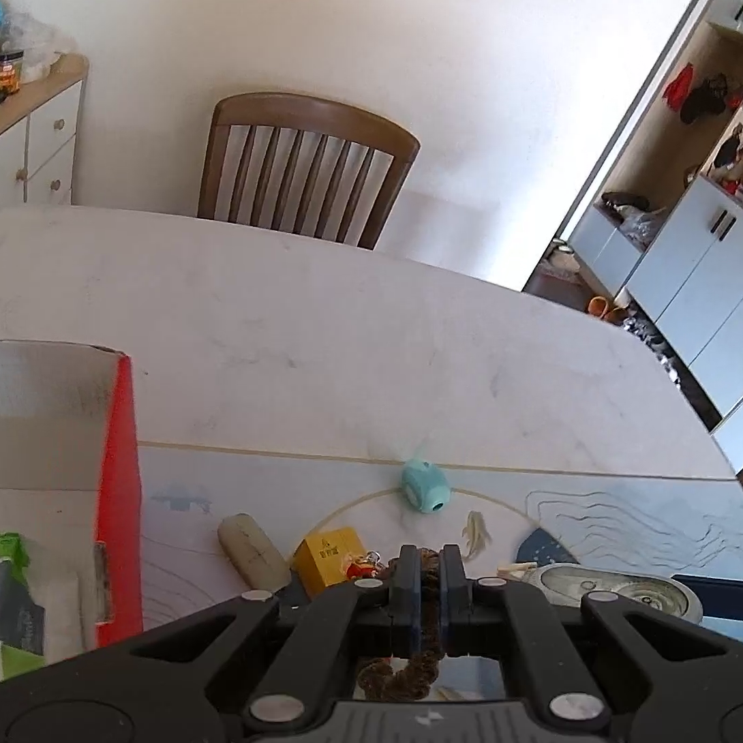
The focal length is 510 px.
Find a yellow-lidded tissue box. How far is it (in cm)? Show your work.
Location: (321, 555)
Edges: (297, 573), (360, 540)
Span in the image = √((360 - 297)² + (573 - 540)²) = 71 px
True span ≈ 3.9 cm
Distance = focal length × true span / span in the image = 510 × 3.9 / 71 = 28.0 cm
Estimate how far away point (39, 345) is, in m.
0.172
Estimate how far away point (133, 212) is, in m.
0.435
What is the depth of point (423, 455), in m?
0.375
